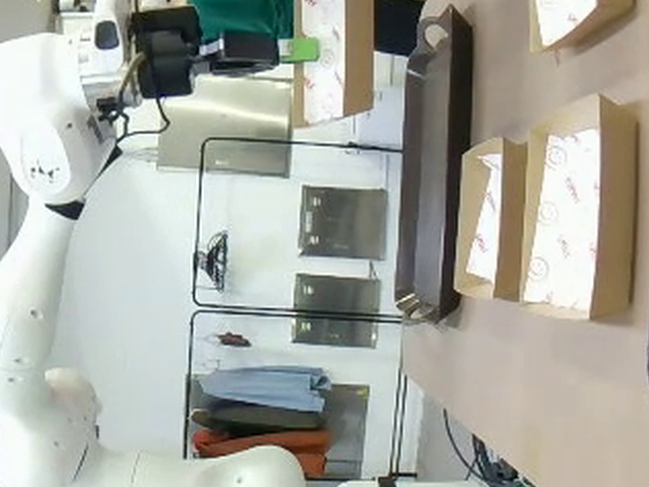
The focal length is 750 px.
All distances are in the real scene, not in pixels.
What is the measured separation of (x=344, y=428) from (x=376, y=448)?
0.758ft

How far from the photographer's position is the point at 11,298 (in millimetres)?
740

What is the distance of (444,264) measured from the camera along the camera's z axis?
2.797 ft

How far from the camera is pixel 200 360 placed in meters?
4.240

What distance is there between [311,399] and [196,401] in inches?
26.40

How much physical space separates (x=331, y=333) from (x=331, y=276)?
1.094 feet

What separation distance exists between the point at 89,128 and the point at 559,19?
1.512ft

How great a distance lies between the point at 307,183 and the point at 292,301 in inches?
27.56

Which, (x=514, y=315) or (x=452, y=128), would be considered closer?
(x=514, y=315)

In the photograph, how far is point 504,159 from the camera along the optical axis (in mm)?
632

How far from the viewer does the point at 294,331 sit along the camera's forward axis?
4.268m

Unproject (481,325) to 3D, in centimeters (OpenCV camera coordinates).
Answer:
(16.5, 8.3, 76.6)

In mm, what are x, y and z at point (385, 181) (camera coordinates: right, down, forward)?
(362, -370, 4427)

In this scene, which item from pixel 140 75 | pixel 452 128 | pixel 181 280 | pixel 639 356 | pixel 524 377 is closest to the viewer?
pixel 639 356

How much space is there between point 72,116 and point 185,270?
144.15 inches

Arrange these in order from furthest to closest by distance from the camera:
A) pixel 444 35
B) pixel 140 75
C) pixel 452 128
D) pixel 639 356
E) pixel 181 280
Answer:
pixel 181 280 → pixel 444 35 → pixel 452 128 → pixel 140 75 → pixel 639 356

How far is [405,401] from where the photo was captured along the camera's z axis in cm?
423.7

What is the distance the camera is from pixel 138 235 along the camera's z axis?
4.344 m

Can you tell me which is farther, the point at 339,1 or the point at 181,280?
the point at 181,280

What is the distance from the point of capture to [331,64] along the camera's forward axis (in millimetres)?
751

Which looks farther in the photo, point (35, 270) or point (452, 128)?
point (452, 128)

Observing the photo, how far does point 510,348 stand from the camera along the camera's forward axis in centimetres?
66.7

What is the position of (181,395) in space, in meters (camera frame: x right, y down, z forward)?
(-0.830, 0.881, 4.222)
